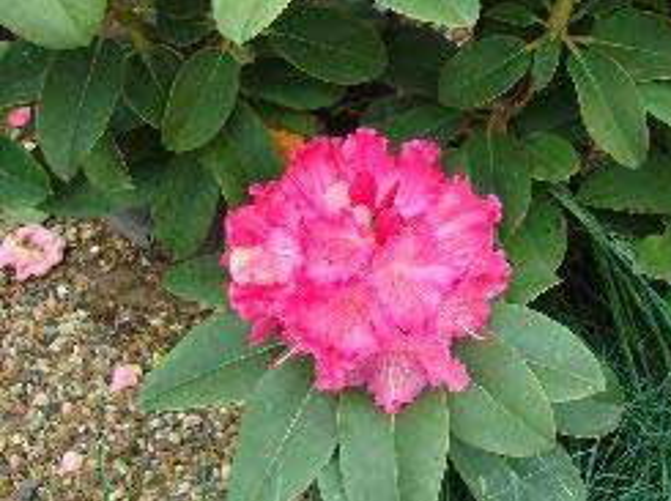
**Is the breadth of the pink rhododendron bloom at [368, 264] smaller than 0.25 m?**
yep

